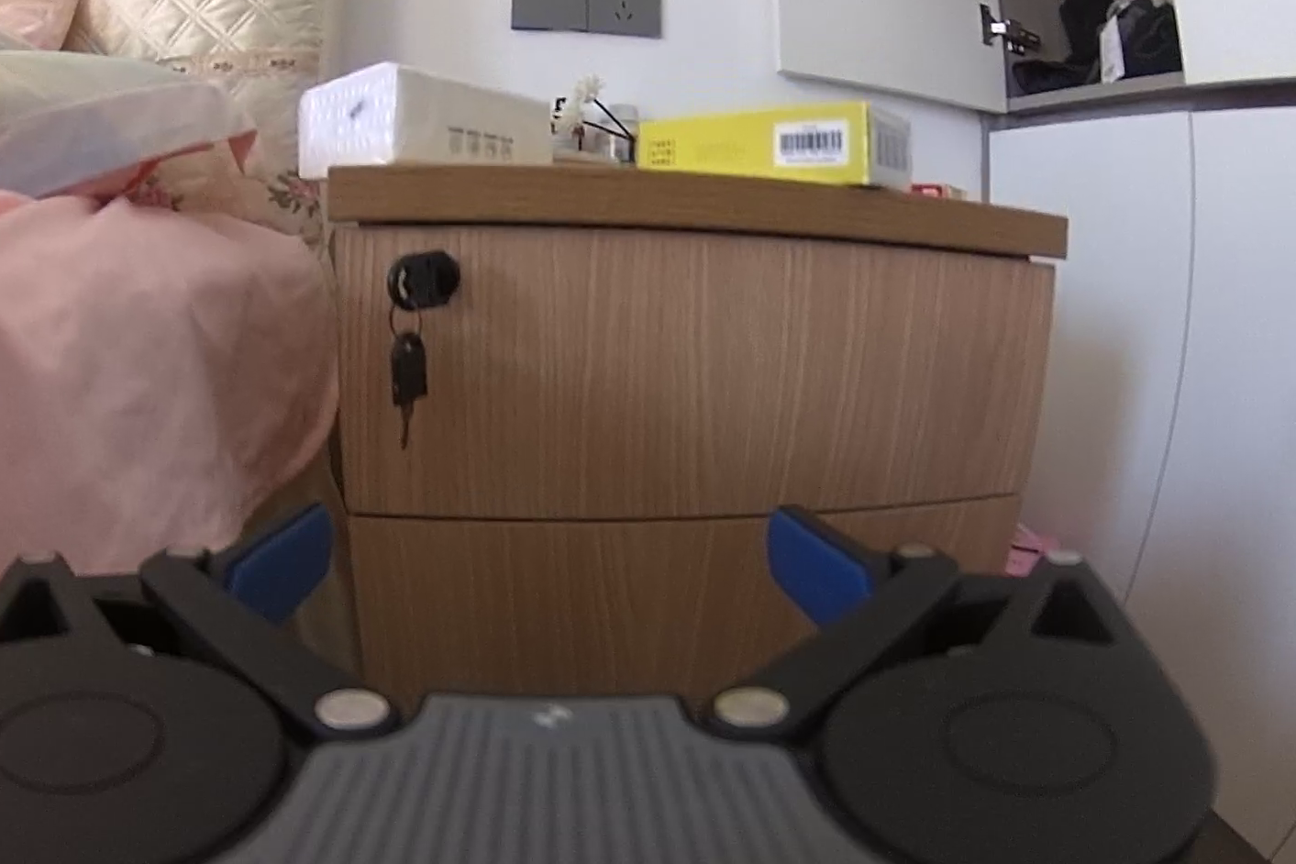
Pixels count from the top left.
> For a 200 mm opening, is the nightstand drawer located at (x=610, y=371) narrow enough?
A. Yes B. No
A
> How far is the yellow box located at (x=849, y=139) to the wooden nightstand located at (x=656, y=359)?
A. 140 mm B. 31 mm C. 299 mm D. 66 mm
A
